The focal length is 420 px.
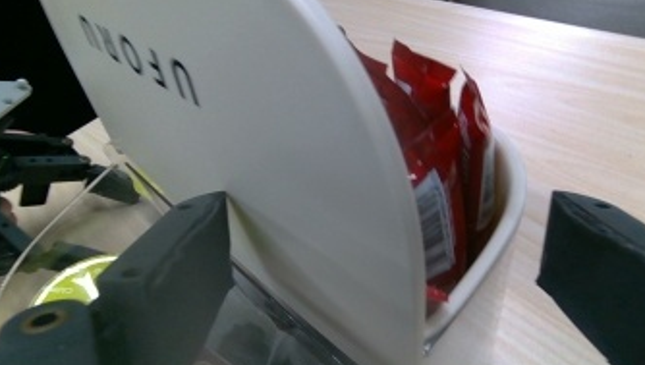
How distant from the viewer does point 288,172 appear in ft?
0.283

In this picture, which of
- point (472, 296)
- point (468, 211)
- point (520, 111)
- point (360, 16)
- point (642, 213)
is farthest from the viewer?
point (360, 16)

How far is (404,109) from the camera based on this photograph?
10.9 cm

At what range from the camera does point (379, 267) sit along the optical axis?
78 mm

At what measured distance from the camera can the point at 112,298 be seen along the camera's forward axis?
63mm

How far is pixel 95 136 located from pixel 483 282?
463 mm

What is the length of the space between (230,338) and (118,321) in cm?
7.7

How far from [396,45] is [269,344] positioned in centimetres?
10.0

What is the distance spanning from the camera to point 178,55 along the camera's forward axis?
0.082m

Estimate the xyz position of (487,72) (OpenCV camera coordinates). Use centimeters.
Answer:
(15.1, -10.0, 37.4)

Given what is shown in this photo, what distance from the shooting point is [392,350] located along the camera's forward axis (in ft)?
0.293

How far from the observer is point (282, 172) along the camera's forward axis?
0.086 meters

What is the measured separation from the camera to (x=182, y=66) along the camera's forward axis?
8.3 centimetres

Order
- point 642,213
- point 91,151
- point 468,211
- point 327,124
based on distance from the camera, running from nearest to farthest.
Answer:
point 327,124 → point 468,211 → point 642,213 → point 91,151

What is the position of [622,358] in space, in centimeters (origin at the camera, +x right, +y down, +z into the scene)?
(5.3, 3.1, 7.0)

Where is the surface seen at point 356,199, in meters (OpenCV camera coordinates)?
(0.006, 0.003, 0.074)

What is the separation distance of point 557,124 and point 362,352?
0.280 meters

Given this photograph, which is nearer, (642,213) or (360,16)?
(642,213)

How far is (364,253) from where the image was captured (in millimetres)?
80

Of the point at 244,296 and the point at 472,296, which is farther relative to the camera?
the point at 244,296

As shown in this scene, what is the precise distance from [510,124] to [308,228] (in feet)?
0.918

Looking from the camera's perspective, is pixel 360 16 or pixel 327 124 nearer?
pixel 327 124
